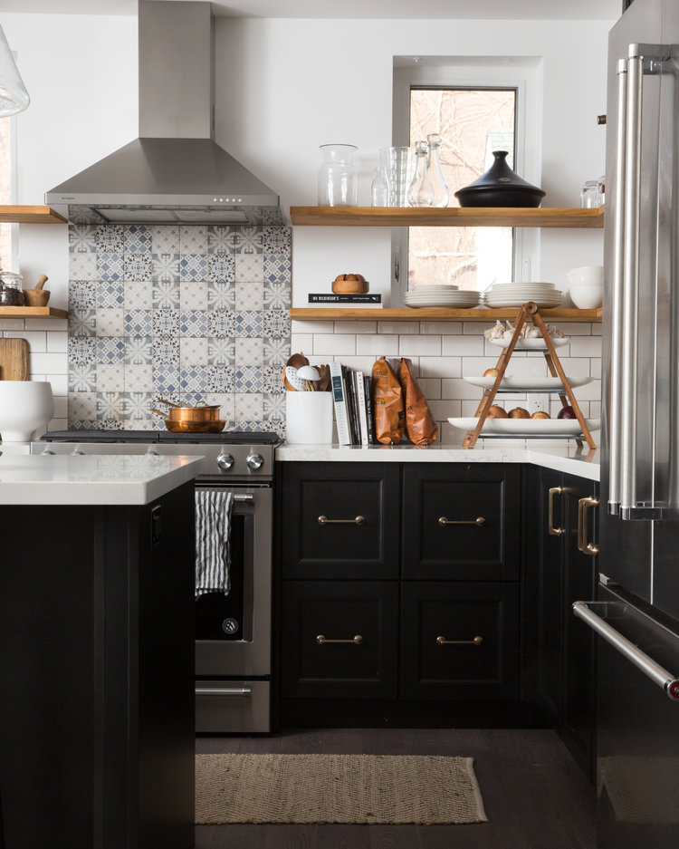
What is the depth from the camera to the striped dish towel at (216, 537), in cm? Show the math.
Edges: (213, 490), (213, 593)
True size parallel to the image plane ≈ 34.0 cm
Apparent size = 593 − 490 = 103 px
Focal length ≈ 840 px
Depth = focal length × true size ÷ apparent size = 840 × 34.0 ÷ 103 = 277.3 cm
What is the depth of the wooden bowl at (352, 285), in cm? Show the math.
Edges: (331, 283), (368, 283)
True size parallel to the image plane ≈ 15.0 cm
Apparent size = 368 − 331 = 37 px
Depth = focal length × true size ÷ apparent size = 840 × 15.0 ÷ 37 = 340.5 cm
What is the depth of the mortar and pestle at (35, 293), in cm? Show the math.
Edges: (41, 274), (41, 307)
True size parallel to the image plane ≈ 13.1 cm
Apparent size = 307 − 274 = 33 px
Depth = focal length × true size ÷ apparent size = 840 × 13.1 ÷ 33 = 333.5 cm
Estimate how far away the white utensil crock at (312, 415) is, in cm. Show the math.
Edges: (308, 391), (308, 446)
True size parallel to the image plane ≈ 21.0 cm
Apparent size = 446 − 391 = 55 px
Depth = focal length × true size ÷ apparent size = 840 × 21.0 ÷ 55 = 320.7 cm
